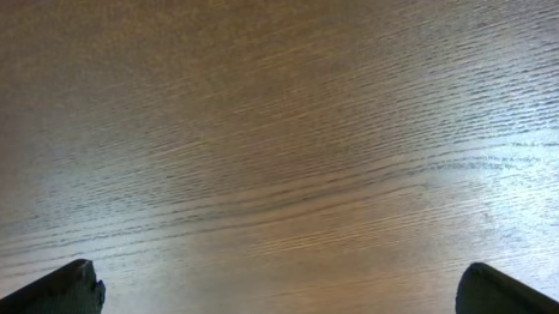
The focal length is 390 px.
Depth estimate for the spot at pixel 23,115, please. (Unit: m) 0.227 m
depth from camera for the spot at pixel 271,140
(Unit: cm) 22.4 cm
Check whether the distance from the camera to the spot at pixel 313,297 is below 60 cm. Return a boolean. true
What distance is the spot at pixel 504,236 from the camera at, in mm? 250 mm
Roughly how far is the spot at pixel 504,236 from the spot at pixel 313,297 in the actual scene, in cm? 13.8 cm
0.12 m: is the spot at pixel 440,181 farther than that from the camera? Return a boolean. true
